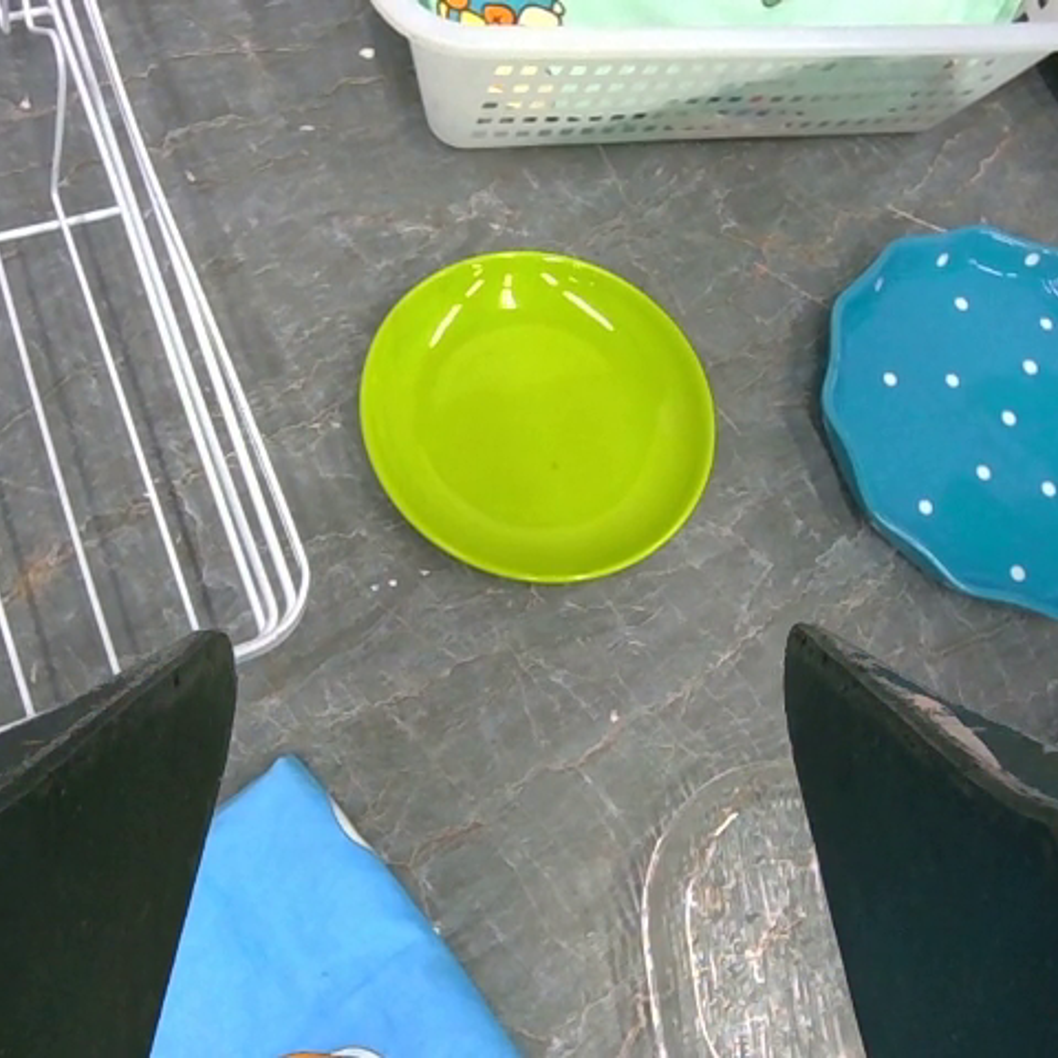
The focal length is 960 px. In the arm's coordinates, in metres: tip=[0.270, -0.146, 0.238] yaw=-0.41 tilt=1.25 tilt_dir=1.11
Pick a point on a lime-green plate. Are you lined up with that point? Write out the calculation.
Lime-green plate: at (538, 417)
Spot straight below the gripper: (410, 790)
Error right in the picture ≈ 0.049 m
Error up in the picture ≈ 0.155 m
Picture right, in the arm's axes = (cos(yaw), sin(yaw)) = (cos(-0.41), sin(-0.41)) = (0.917, -0.399)
Picture up, in the arm's axes = (-sin(yaw), cos(yaw)) = (0.399, 0.917)
Move = error right · picture right + error up · picture up = 0.049 · (0.917, -0.399) + 0.155 · (0.399, 0.917) = (0.107, 0.123) m
New position = tip + move = (0.270, -0.146) + (0.107, 0.123) = (0.377, -0.023) m
Distance to move = √(0.107² + 0.123²) = 0.163 m
Lined up (within 0.02 m)? 0.163 ≥ 0.02, so no
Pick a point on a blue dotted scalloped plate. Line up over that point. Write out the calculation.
Blue dotted scalloped plate: at (1019, 435)
Spot straight below the gripper: (410, 790)
Error right in the picture ≈ 0.279 m
Error up in the picture ≈ 0.165 m
Picture right, in the arm's axes = (cos(yaw), sin(yaw)) = (cos(-0.41), sin(-0.41)) = (0.917, -0.399)
Picture up, in the arm's axes = (-sin(yaw), cos(yaw)) = (0.399, 0.917)
Move = error right · picture right + error up · picture up = 0.279 · (0.917, -0.399) + 0.165 · (0.399, 0.917) = (0.322, 0.040) m
New position = tip + move = (0.270, -0.146) + (0.322, 0.040) = (0.592, -0.106) m
Distance to move = √(0.322² + 0.040²) = 0.324 m
Already lined up (within 0.02 m)? 0.324 ≥ 0.02, so no
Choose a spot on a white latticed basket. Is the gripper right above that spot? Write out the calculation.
White latticed basket: at (525, 87)
Spot straight below the gripper: (410, 790)
Error right in the picture ≈ 0.032 m
Error up in the picture ≈ 0.275 m
Picture right, in the arm's axes = (cos(yaw), sin(yaw)) = (cos(-0.41), sin(-0.41)) = (0.917, -0.399)
Picture up, in the arm's axes = (-sin(yaw), cos(yaw)) = (0.399, 0.917)
Move = error right · picture right + error up · picture up = 0.032 · (0.917, -0.399) + 0.275 · (0.399, 0.917) = (0.139, 0.239) m
New position = tip + move = (0.270, -0.146) + (0.139, 0.239) = (0.409, 0.093) m
Distance to move = √(0.139² + 0.239²) = 0.276 m
Lined up (within 0.02 m)? 0.276 ≥ 0.02, so no
